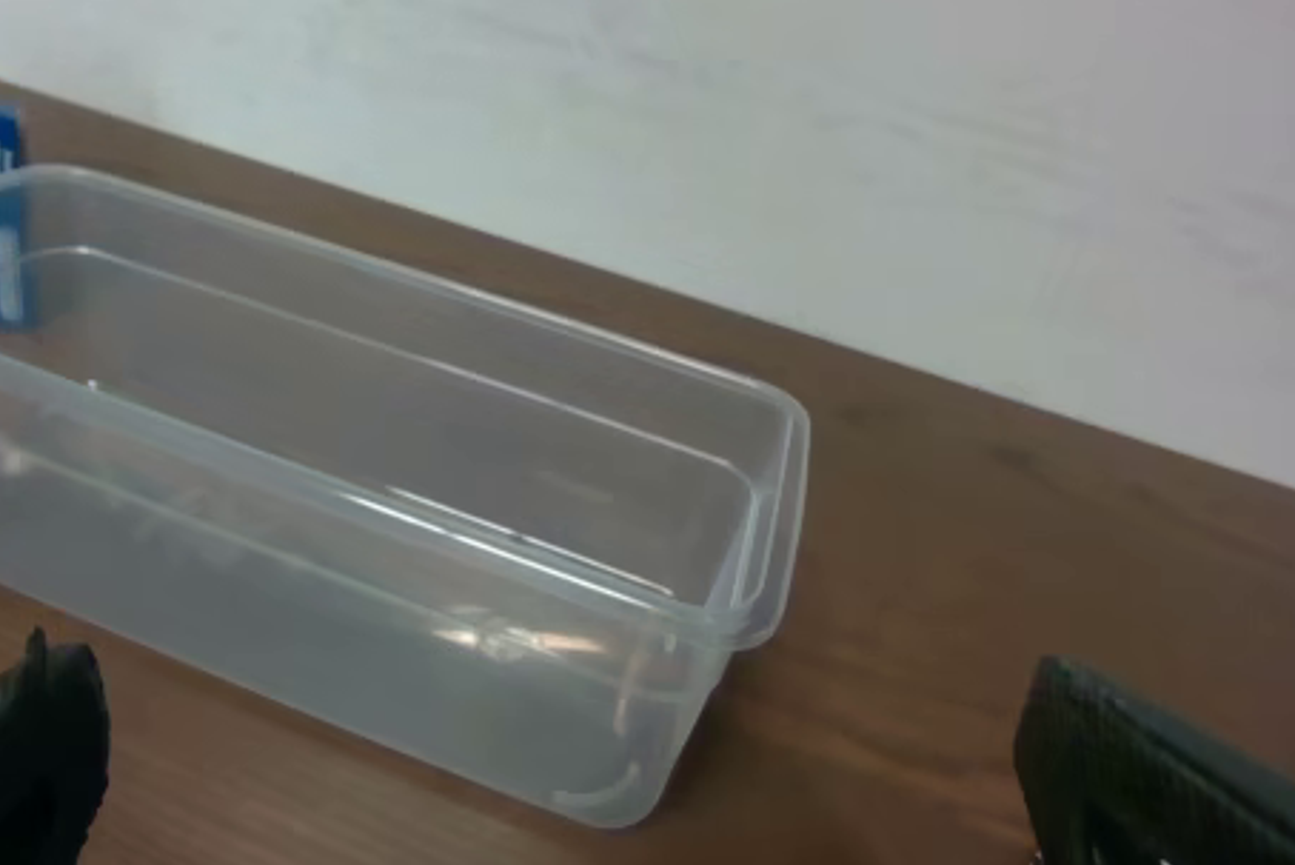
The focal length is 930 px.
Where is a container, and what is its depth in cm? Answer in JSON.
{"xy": [260, 415], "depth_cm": 39.1}
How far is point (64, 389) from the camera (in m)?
0.253
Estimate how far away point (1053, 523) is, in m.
0.470
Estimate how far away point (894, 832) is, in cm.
29.5
